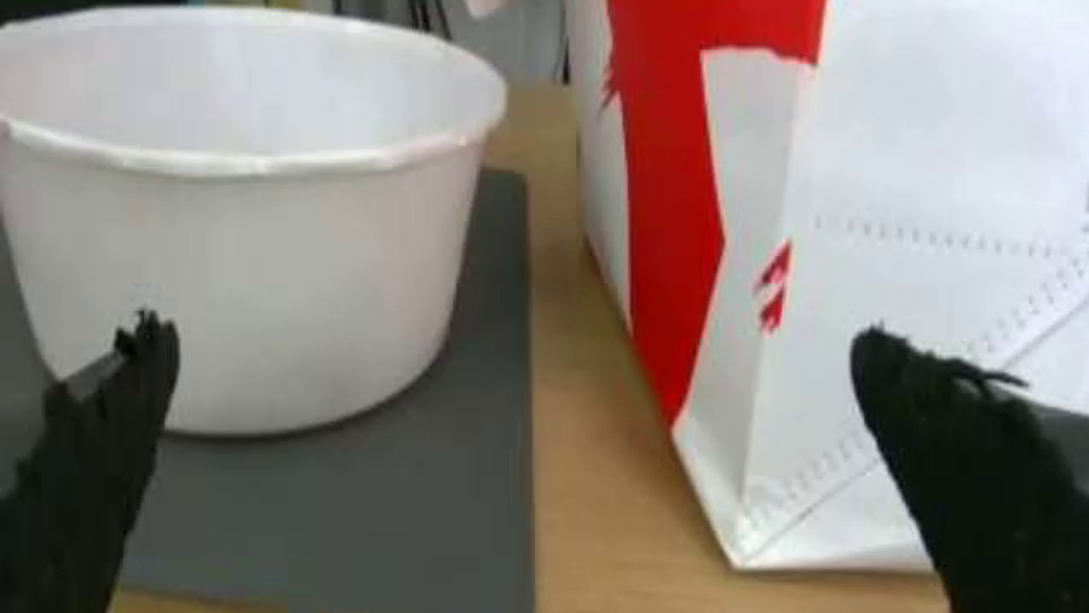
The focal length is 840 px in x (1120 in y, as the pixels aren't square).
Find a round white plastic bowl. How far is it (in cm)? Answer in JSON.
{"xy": [249, 174], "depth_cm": 26.8}
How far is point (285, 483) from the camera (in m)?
0.31
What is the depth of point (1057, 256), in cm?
25.3
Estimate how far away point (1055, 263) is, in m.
0.25
